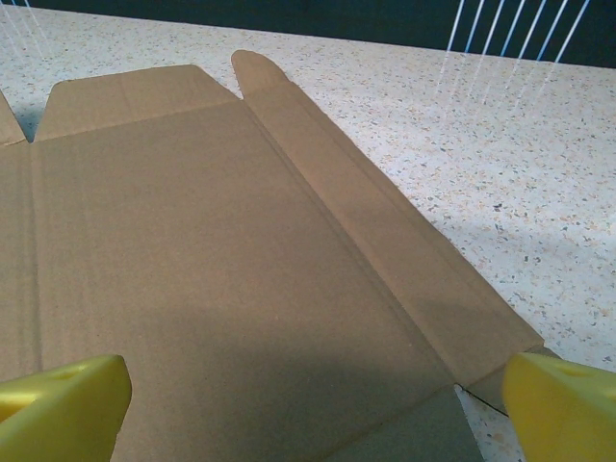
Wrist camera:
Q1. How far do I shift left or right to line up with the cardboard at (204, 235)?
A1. 6.3 cm left

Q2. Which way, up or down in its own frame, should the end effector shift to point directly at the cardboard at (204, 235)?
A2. down

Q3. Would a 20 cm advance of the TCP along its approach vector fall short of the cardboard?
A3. no

